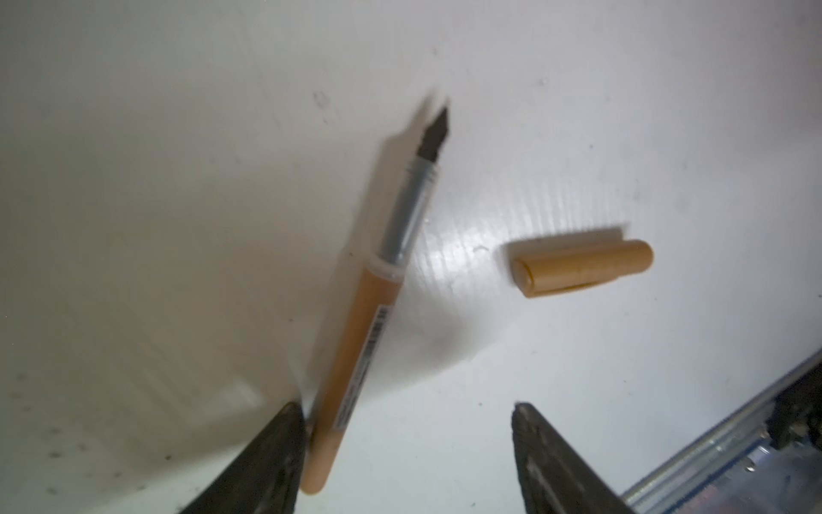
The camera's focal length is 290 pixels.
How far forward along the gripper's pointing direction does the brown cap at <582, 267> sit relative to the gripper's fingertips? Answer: 2.5 cm
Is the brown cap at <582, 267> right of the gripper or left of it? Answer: Right
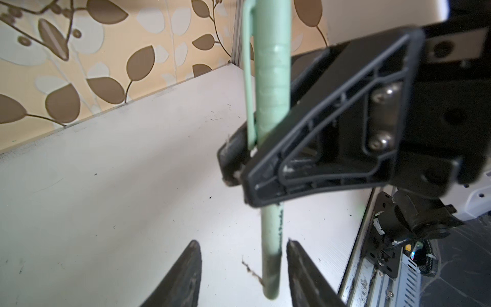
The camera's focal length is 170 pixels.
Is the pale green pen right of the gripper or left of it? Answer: Right
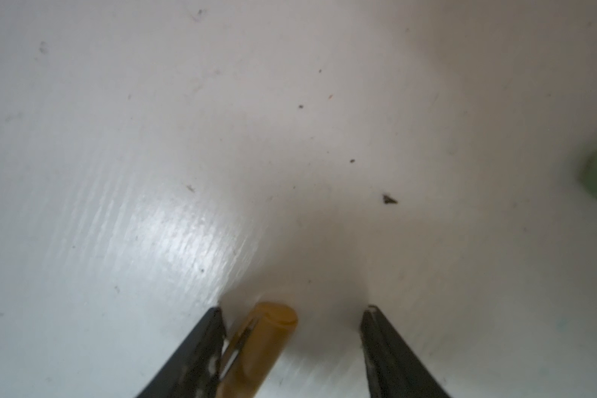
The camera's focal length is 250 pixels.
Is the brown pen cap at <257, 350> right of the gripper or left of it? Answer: Left
